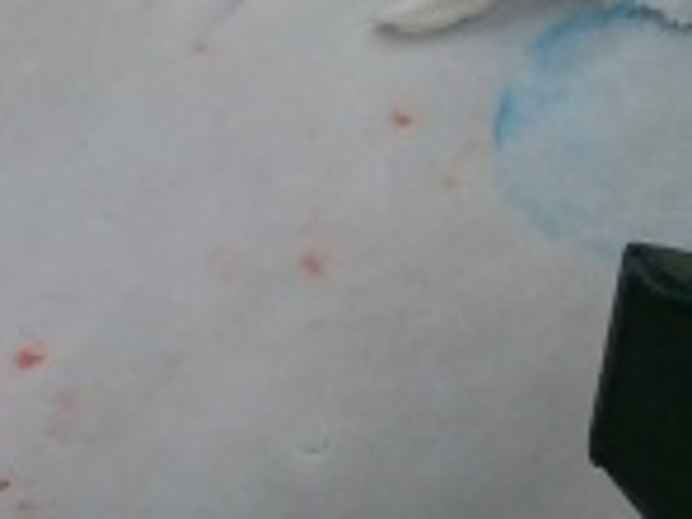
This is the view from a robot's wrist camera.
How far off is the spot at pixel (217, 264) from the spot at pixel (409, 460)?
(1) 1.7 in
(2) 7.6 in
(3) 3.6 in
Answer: 1
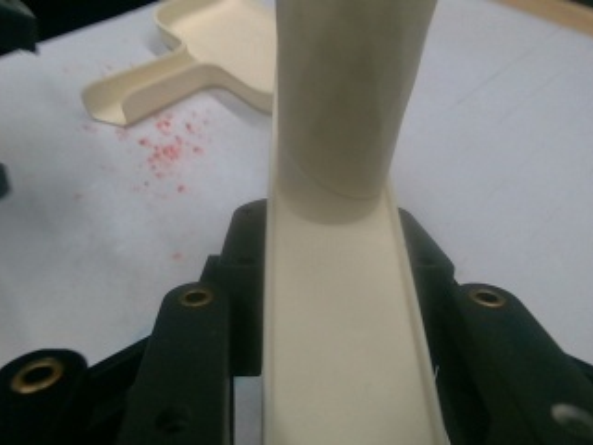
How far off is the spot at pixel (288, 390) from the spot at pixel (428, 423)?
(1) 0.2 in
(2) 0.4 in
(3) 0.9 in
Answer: 3
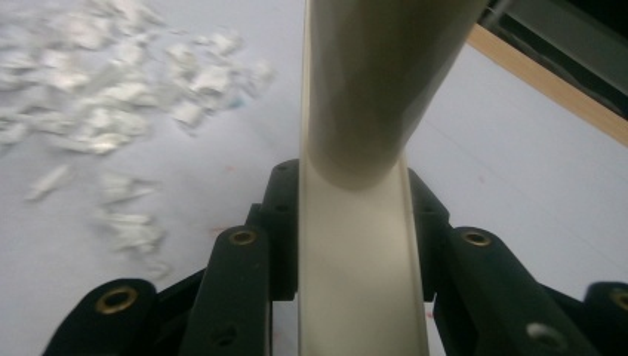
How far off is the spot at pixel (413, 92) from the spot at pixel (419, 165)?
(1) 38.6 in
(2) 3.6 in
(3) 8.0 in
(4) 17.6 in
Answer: 3
